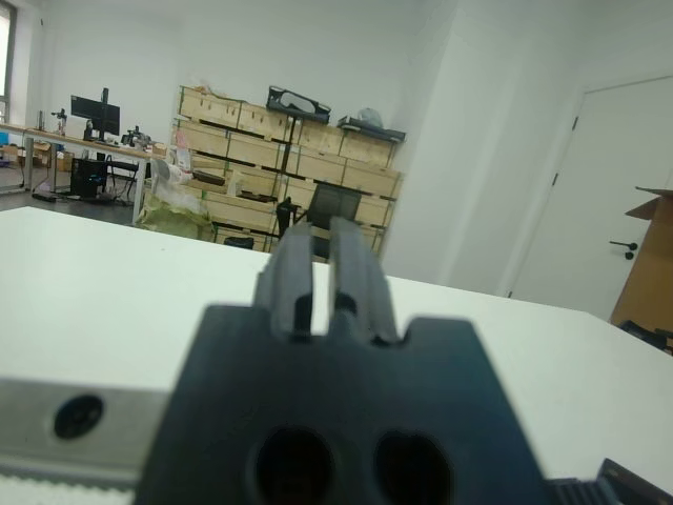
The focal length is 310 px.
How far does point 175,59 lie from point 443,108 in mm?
2858

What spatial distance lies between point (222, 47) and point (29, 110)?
7.766 ft

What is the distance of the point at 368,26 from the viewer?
10.286 ft

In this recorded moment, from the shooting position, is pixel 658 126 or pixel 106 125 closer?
pixel 658 126

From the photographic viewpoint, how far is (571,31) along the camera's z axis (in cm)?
242.1

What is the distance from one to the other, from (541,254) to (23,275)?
2.88m

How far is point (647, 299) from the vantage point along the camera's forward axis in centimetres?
134.9

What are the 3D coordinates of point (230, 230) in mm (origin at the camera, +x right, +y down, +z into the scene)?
(-840, -216, 2895)

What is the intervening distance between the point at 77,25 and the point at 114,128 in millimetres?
1238

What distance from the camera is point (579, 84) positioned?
2419mm

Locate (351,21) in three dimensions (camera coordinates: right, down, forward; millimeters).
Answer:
(314, -2354, 3121)

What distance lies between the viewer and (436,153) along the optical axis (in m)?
2.70

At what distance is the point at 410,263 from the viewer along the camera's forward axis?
293.0cm

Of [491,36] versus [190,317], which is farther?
[491,36]

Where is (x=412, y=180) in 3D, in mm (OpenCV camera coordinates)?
(825, -661, 2781)

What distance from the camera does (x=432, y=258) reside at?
9.473ft

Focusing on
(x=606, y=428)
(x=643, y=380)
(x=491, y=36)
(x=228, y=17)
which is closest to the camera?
(x=606, y=428)

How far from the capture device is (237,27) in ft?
10.19

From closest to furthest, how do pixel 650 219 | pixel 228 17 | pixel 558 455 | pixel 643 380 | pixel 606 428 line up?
pixel 558 455 < pixel 606 428 < pixel 643 380 < pixel 650 219 < pixel 228 17

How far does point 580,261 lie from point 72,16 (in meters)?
5.29

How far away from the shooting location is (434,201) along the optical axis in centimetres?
279.5

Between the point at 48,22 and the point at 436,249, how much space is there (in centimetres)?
477.6

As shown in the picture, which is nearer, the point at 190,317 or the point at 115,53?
the point at 190,317
